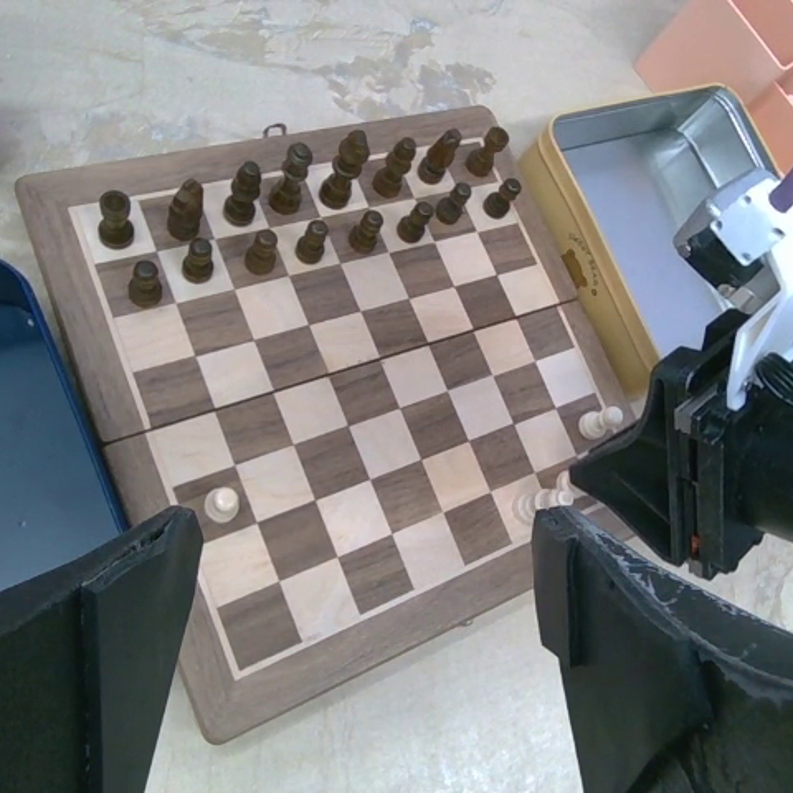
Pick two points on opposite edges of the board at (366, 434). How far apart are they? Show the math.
Physical size: about 28.4 cm
Opposite edges: (262, 139), (436, 633)
Size in pixels = sqrt((436 - 262)^2 + (633 - 139)^2) = 524 px
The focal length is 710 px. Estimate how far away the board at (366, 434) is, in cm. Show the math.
Depth = focal length * physical size / size in pixels = 710 * 28.4 / 524 = 38.5 cm
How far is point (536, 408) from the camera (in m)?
0.410
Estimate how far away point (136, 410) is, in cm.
33.4
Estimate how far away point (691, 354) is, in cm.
27.4
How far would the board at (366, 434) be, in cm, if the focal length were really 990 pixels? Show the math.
Depth = focal length * physical size / size in pixels = 990 * 28.4 / 524 = 53.7 cm
